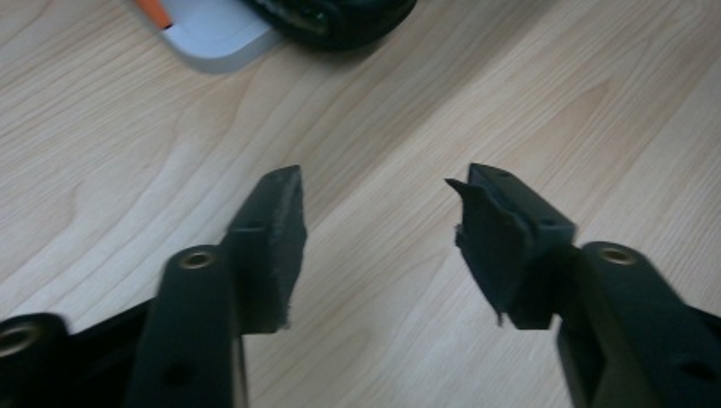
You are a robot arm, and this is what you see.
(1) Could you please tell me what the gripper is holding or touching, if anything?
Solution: Nothing
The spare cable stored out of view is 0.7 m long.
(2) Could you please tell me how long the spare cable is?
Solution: The spare cable is 0.7 m long.
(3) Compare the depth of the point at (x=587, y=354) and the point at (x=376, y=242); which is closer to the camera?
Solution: point at (x=587, y=354)
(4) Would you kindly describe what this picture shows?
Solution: Two dark gripper fingers are open above a light wood-grain surface, with a shiny black object and a pale grey item with an orange part at the top edge.
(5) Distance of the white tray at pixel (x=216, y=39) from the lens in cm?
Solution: 17.9
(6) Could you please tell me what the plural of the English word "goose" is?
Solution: The plural of "goose" is "geese".
